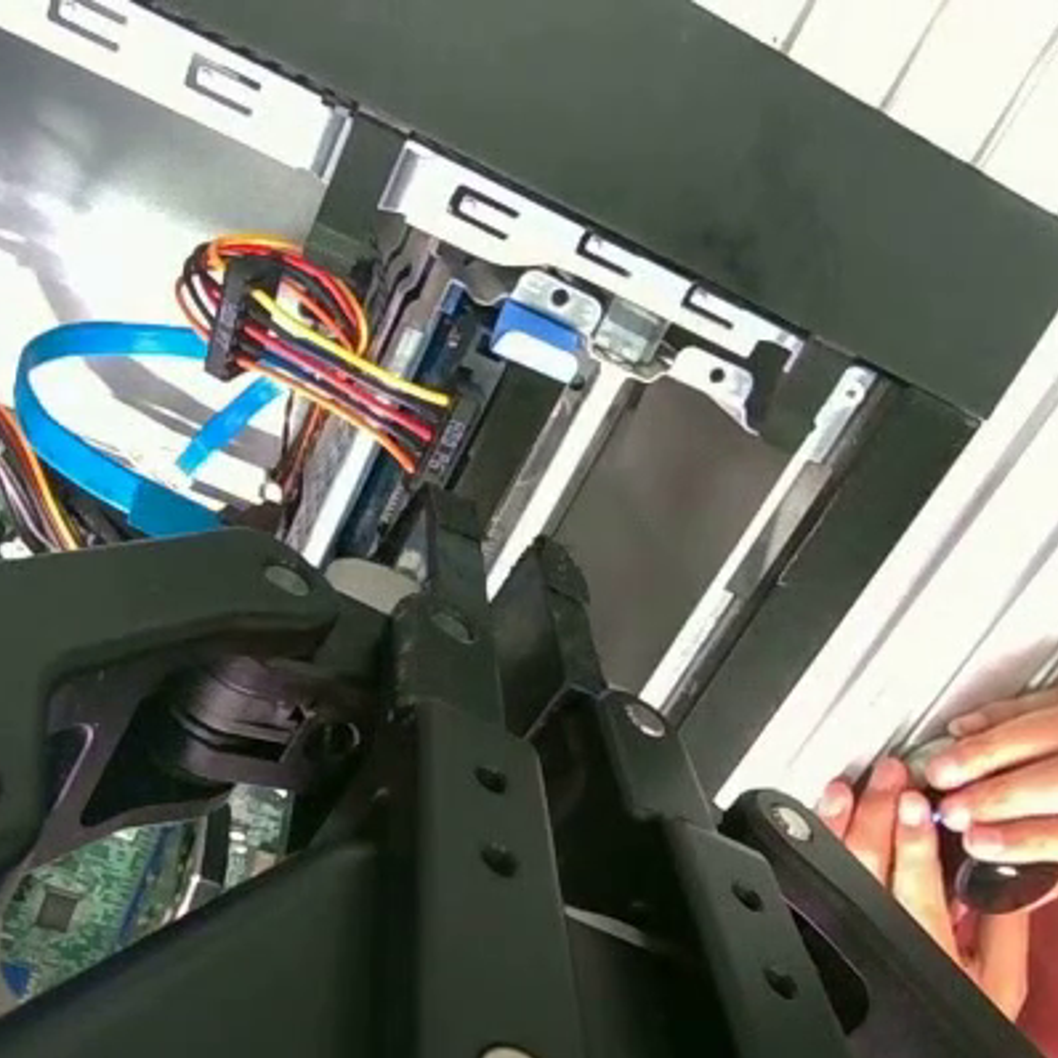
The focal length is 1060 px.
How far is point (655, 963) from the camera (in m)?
0.09
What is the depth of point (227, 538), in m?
0.11
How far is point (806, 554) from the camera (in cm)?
21.0
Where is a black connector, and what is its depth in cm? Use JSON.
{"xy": [251, 277], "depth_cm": 20.1}
